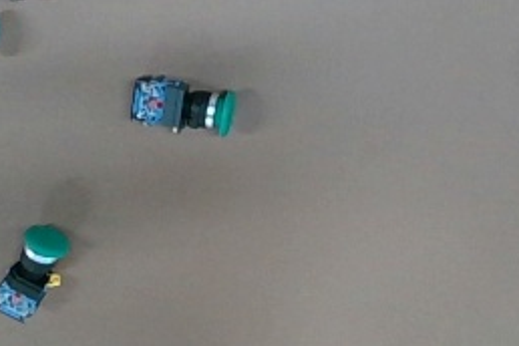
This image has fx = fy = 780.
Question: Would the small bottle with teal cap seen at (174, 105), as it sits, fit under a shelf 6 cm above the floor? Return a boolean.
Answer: true

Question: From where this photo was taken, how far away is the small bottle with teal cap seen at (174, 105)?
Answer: Seen from the camera, the small bottle with teal cap seen at (174, 105) lies at a depth of 60.6 cm.

